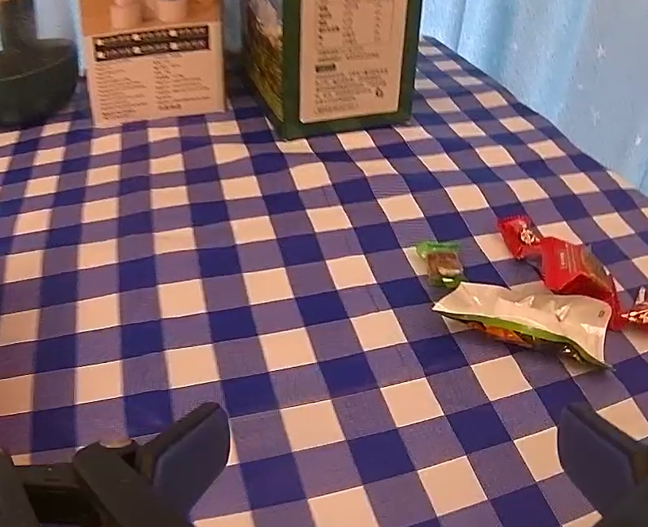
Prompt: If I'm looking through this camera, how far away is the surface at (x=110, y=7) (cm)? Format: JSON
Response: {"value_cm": 47.9}

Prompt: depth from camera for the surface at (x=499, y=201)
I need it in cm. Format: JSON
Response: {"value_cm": 45.4}

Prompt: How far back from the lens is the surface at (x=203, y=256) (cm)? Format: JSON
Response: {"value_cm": 39.9}

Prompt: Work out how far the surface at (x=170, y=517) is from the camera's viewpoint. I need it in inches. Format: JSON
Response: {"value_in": 2.9}

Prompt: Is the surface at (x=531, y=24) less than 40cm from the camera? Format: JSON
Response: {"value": false}

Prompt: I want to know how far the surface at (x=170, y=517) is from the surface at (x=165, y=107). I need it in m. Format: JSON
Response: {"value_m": 0.529}

